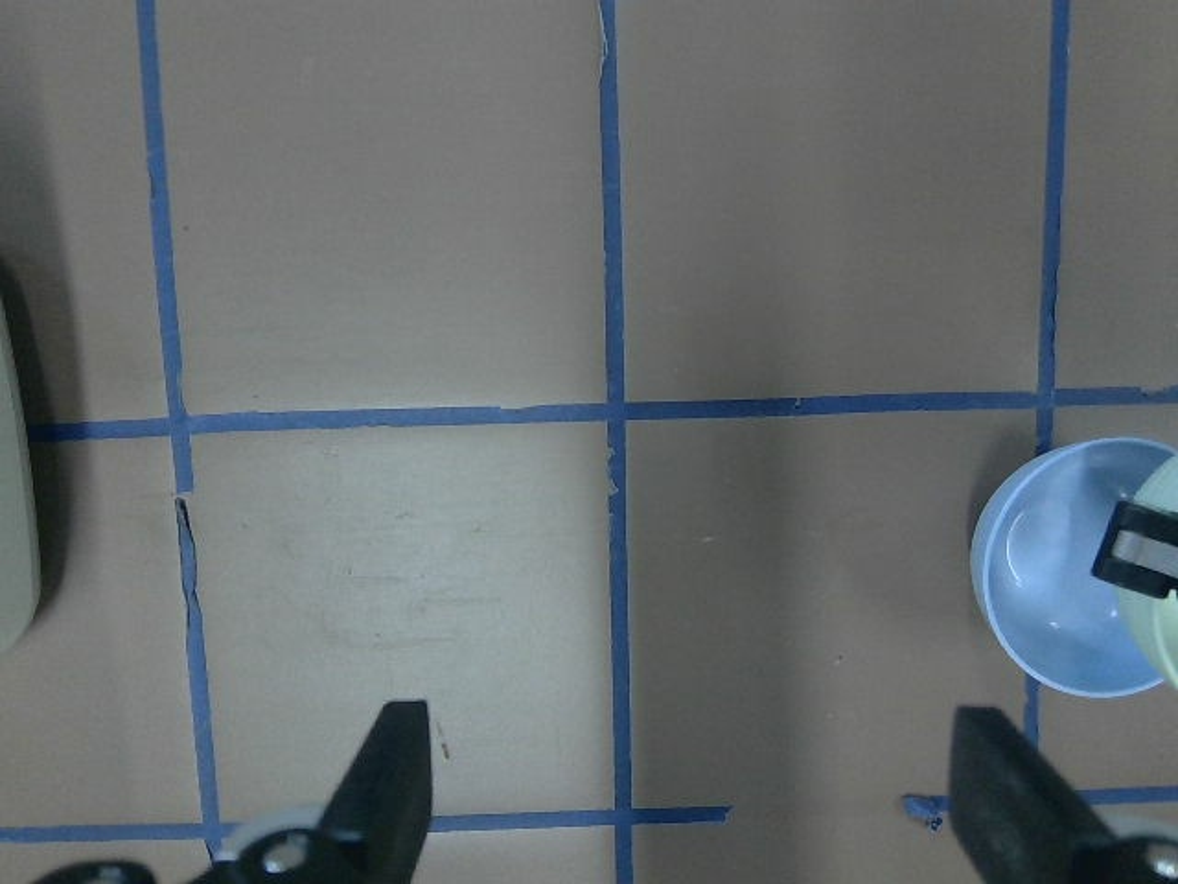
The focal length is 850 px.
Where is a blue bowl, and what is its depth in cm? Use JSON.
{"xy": [1053, 616], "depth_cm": 47.4}
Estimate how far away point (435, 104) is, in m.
0.45
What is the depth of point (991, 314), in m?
0.47
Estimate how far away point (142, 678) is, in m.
0.49
